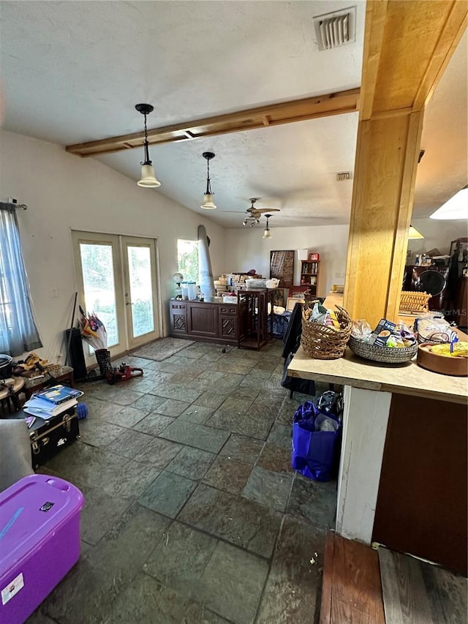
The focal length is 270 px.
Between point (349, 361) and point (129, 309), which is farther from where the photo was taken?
point (129, 309)

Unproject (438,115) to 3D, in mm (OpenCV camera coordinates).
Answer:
(1723, -1652, 2295)

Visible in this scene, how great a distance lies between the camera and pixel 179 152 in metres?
3.58

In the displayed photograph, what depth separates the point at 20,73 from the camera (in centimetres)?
200

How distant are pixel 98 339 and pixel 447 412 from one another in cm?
377

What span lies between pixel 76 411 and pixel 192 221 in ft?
15.8

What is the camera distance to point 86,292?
3.88m

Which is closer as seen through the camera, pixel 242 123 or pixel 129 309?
pixel 242 123

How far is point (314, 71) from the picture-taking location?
2.01 metres

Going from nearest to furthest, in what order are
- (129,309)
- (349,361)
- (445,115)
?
(349,361) → (445,115) → (129,309)

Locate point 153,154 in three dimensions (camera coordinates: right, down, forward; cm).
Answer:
(-109, -212, 366)

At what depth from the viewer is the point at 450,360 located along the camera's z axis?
112 centimetres

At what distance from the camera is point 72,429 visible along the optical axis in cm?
235

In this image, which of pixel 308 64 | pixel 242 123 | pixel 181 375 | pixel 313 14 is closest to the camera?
pixel 313 14

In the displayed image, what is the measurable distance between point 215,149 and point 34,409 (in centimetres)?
339

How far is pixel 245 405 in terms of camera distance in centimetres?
294

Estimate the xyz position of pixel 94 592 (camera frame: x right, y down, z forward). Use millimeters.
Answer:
(-666, 1338, 1301)

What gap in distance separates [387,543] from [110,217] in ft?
15.1

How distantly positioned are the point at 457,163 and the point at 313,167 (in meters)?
1.67

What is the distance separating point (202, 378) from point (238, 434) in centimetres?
128

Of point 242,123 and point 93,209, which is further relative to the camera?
point 93,209

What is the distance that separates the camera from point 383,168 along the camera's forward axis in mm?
1445

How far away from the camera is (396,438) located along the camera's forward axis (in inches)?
51.3
